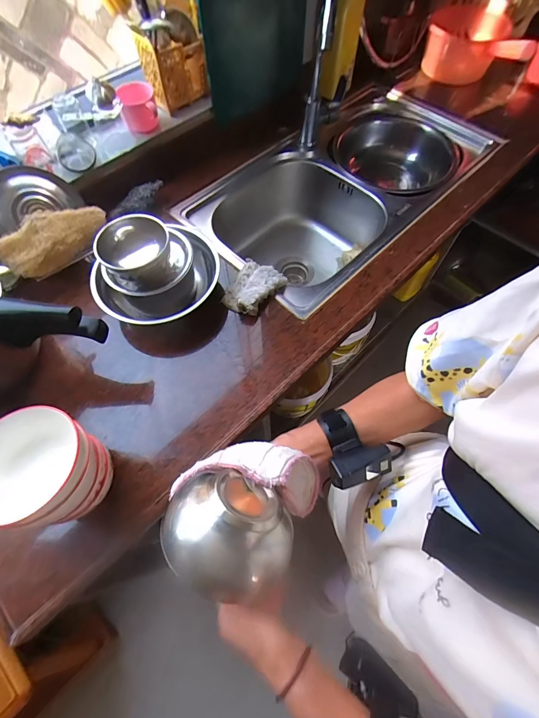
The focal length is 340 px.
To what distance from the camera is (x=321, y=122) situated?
86.5cm

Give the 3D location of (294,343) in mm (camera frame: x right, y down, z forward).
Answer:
(45, -28, 615)

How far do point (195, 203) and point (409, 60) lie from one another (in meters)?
0.82

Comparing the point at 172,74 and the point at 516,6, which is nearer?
the point at 172,74

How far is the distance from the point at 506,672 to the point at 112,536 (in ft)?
1.58

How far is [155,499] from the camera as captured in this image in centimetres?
49.9

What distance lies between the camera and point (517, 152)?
0.86 m

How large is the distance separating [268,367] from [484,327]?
0.36 meters

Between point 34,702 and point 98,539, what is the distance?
33.29 inches

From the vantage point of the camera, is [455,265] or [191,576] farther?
[455,265]

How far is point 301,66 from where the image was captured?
852 mm

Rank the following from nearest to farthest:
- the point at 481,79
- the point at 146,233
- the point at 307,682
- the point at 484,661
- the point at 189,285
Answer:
1. the point at 484,661
2. the point at 307,682
3. the point at 146,233
4. the point at 189,285
5. the point at 481,79

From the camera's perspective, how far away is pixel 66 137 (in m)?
0.67

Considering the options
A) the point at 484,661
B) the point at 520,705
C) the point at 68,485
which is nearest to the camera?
the point at 520,705

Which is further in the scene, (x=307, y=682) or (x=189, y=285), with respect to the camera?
(x=189, y=285)

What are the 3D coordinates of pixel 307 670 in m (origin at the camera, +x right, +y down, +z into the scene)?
(0.033, 0.271, 0.294)

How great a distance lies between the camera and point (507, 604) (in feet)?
0.62

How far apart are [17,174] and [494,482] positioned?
0.84 metres

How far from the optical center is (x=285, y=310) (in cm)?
65.0

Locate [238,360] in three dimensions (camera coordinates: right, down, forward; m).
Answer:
(-0.054, 0.002, 0.595)

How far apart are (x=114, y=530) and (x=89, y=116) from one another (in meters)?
0.78

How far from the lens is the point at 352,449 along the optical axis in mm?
385

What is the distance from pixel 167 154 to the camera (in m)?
0.84
